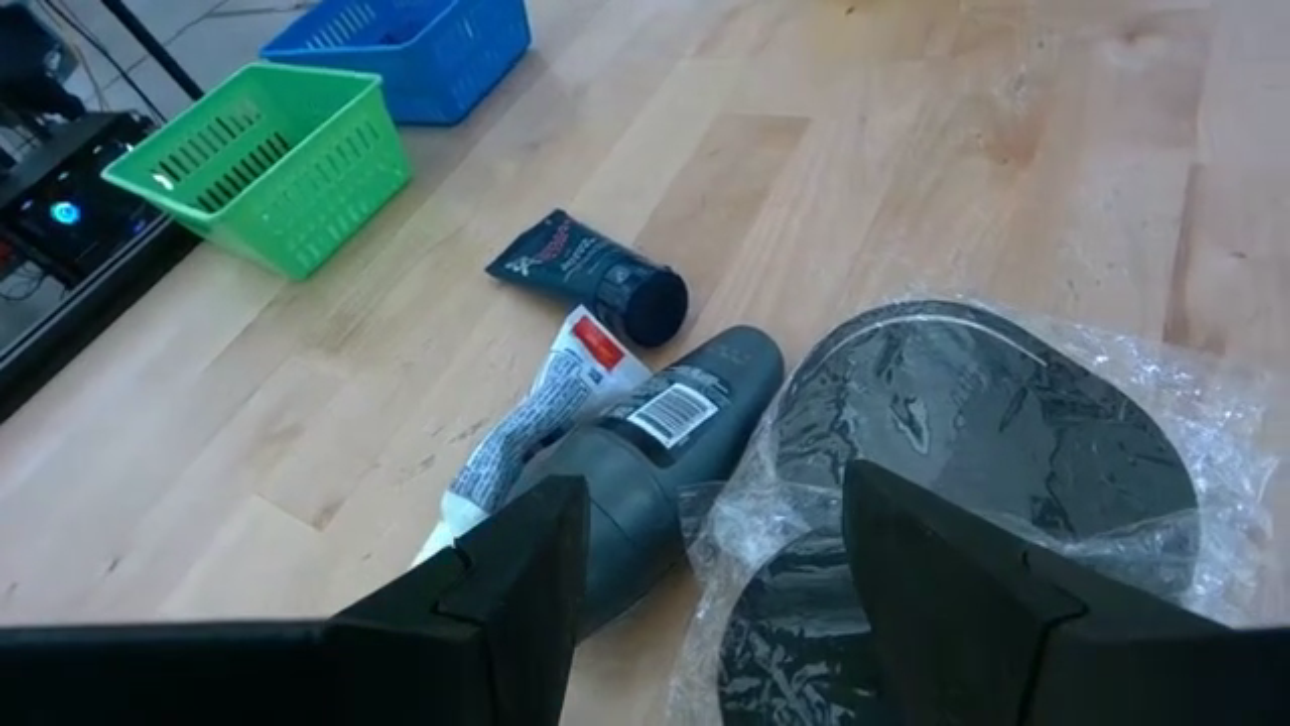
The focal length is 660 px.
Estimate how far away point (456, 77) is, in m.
0.39
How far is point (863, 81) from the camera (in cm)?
30.4
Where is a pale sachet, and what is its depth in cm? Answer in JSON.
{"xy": [541, 412], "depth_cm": 21.0}
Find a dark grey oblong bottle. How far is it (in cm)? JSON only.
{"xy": [656, 454], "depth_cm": 17.9}
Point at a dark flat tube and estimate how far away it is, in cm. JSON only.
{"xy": [587, 273], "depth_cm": 24.3}
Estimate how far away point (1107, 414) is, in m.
0.15
